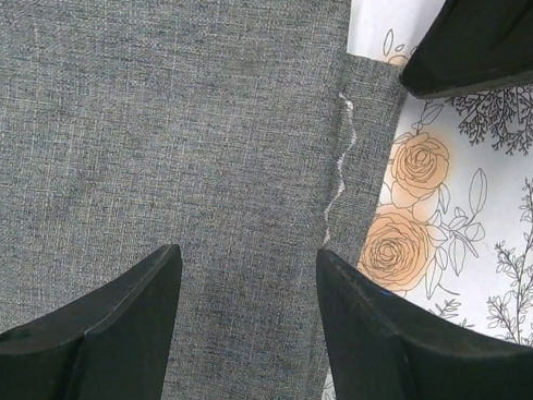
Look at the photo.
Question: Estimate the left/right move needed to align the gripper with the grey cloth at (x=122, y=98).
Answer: I'd say 5.3 centimeters to the left.

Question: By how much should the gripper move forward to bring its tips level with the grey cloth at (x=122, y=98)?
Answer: 6.7 centimeters or so.

